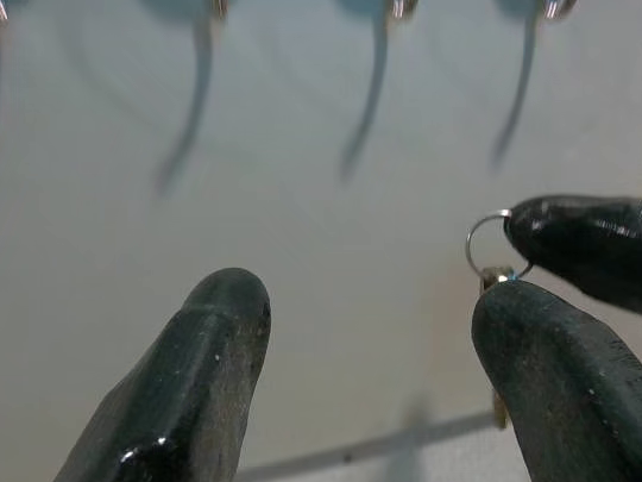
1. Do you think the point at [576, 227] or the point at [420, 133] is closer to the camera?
The point at [576, 227].
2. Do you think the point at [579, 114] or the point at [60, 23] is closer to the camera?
The point at [60, 23].
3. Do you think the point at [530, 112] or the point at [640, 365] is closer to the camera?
The point at [640, 365].
